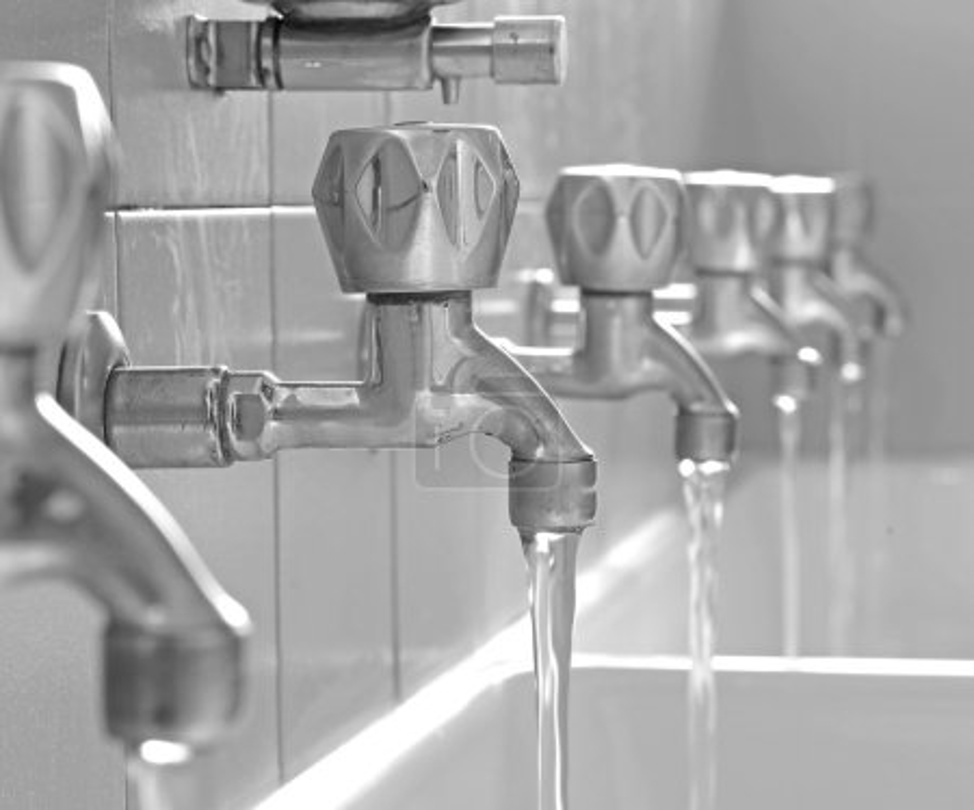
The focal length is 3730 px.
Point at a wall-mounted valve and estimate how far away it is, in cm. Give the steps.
Location: (620, 302)
Edges: (585, 167), (680, 458)
Apparent size = √((680 - 585)² + (458 - 167)²) = 306 px
True size ≈ 11.5 cm
Distance = focal length · true size / apparent size = 3730 · 11.5 / 306 = 140.2 cm
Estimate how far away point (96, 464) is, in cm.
80.4
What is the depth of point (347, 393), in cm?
111.3
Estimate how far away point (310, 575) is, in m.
1.367
